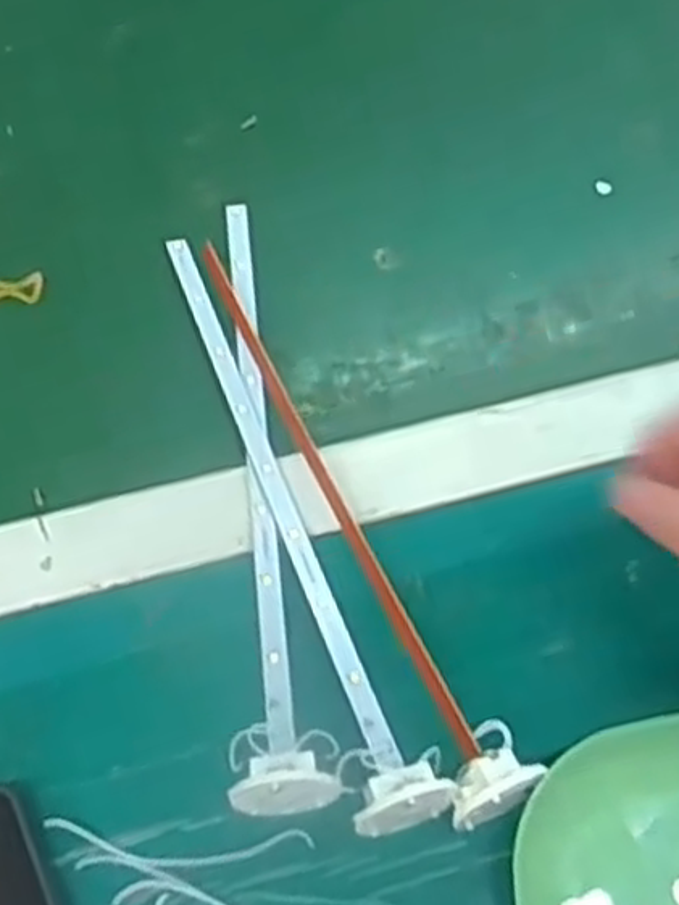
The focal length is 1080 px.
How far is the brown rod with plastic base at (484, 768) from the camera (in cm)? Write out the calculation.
Edge pixels: (211, 245), (474, 829)
True size ≈ 26.0 cm
Apparent size = √((474 − 211)² + (829 − 245)²) = 640 px
Depth = focal length × true size / apparent size = 1080 × 26.0 / 640 = 43.9 cm
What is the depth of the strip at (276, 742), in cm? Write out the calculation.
Edge pixels: (245, 204), (249, 817)
True size ≈ 25.5 cm
Apparent size = √((249 − 245)² + (817 − 204)²) = 613 px
Depth = focal length × true size / apparent size = 1080 × 25.5 / 613 = 44.9 cm
